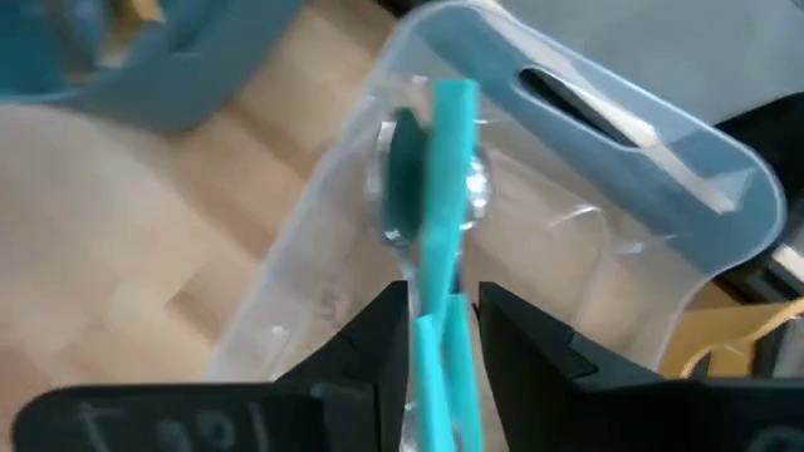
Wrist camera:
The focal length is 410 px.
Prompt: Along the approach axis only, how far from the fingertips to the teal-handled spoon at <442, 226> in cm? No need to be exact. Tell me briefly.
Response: Around 6 cm forward.

